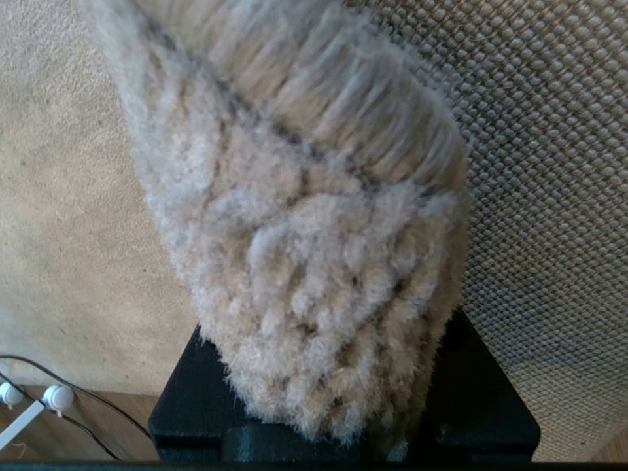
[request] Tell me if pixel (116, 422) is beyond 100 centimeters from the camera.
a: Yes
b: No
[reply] b
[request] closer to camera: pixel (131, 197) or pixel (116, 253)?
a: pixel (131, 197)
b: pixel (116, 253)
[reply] a
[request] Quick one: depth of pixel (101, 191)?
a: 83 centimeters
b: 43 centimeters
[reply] b
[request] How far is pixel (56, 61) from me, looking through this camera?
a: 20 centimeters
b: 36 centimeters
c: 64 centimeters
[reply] b
